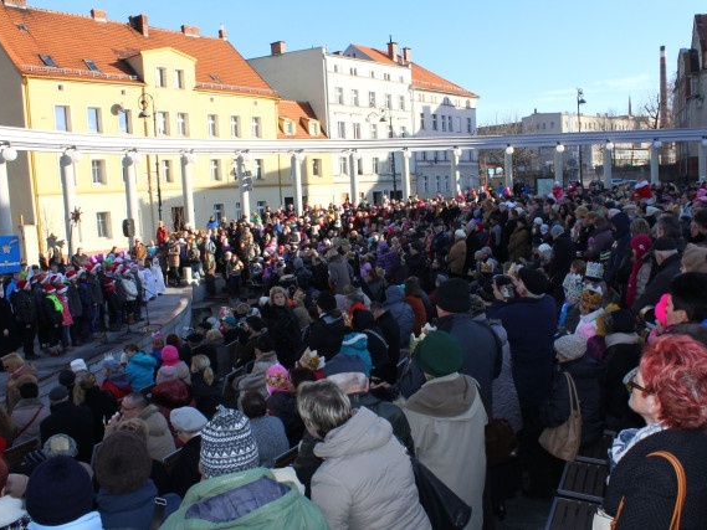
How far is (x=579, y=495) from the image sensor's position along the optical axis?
4666 millimetres

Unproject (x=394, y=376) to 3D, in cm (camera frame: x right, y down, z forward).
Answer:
(50, 136, 794)

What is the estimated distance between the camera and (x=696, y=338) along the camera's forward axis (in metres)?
3.18

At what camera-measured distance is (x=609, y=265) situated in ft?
31.3

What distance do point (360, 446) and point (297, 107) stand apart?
52.0 metres

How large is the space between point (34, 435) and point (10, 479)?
9.70 ft

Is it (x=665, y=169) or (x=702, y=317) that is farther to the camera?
(x=665, y=169)

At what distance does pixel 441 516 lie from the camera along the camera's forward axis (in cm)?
351

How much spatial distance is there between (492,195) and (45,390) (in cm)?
1951

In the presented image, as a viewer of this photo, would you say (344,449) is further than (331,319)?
No

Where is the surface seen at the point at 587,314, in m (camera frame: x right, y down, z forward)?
(2.49, 0.53, 6.94)

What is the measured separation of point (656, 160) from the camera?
34934 mm

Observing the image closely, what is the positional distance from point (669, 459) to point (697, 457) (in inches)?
4.7

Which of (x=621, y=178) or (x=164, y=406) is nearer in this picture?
(x=164, y=406)

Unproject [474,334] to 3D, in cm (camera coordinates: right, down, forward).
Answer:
(98, 57, 531)

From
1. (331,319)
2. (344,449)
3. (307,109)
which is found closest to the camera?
(344,449)

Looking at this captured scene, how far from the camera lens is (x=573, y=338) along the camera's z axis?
5291 mm

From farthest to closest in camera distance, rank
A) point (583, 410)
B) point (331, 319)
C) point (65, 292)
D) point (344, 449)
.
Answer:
point (65, 292)
point (331, 319)
point (583, 410)
point (344, 449)

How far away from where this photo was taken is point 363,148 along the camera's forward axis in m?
34.5

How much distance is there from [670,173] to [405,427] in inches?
2424

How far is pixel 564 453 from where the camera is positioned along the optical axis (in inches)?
203

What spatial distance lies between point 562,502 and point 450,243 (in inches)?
465

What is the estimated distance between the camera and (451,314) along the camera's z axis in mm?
5622
